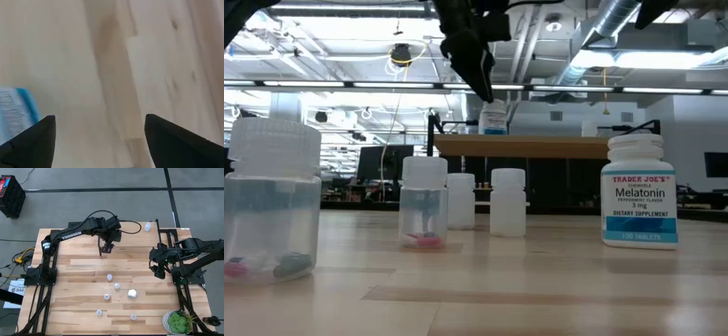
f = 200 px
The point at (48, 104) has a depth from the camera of 17.1 cm.
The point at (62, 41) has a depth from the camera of 17.4 cm.
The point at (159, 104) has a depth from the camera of 30.6 cm.
